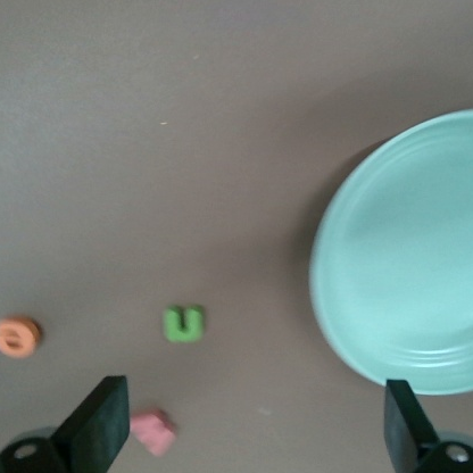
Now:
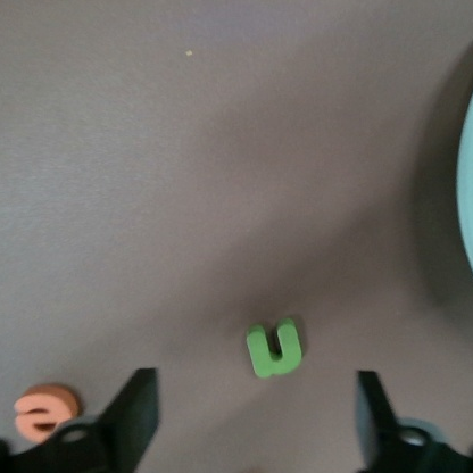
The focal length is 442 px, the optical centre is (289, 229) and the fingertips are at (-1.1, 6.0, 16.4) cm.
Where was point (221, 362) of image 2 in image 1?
[144, 325]
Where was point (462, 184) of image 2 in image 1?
[315, 254]
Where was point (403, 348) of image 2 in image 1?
[270, 341]
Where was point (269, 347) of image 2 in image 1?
[178, 321]
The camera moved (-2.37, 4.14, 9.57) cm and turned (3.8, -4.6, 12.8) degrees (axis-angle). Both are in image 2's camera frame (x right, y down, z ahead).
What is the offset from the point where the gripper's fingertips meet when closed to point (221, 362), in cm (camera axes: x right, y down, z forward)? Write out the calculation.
Same point in image 1: (144, 325)
Lens distortion: small
With the camera's turn undone = (144, 325) rotated by (-3.8, 4.6, -12.8) degrees = (208, 380)
Disparity in y = 380 - 362 = 18 px
Pixels from centre = 380 - 229 = 151 px
Depth = (focal length · move down - pixels from centre · move ahead) / disparity = (442 · 4.14 - 151 · 9.57) / 18 = (1829.88 - 1445.07) / 18 = 384.81 / 18 = 21.4 cm
Right of the camera = (x - centre x) · depth / focal length = (221 - 289) · 21.4 / 442 = -3.3 cm
Down from the camera = (y - centre y) · depth / focal length = (362 - 229) · 21.4 / 442 = 6.4 cm
Offset = (right, down, depth) - fingertips = (-3.3, 6.4, 21.4) - (-1.1, 6.0, 16.4) = (-2.2, 0.4, 5.0) cm
Between the fingers? no
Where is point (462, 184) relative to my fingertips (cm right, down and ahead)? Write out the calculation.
Same point in image 1: (315, 254)
Lens distortion: small
With the camera's turn undone = (315, 254) rotated by (-3.8, 4.6, -12.8) degrees = (359, 273)
Disparity in x = 359 - 462 = -103 px
Pixels from centre = 359 - 289 = 70 px
Depth = (focal length · move right - pixels from centre · move ahead) / disparity = (442 · (-2.37) - 70 · 9.57) / (-103) = (-1047.54 - 669.9) / (-103) = -1717.44 / (-103) = 16.7 cm
Right of the camera = (x - centre x) · depth / focal length = (462 - 289) · 16.7 / 442 = 6.5 cm
Down from the camera = (y - centre y) · depth / focal length = (184 - 229) · 16.7 / 442 = -1.7 cm
Offset = (right, down, depth) - fingertips = (6.5, -1.7, 16.7) - (-1.1, 6.0, 16.4) = (7.6, -7.7, 0.3) cm
Between the fingers? no
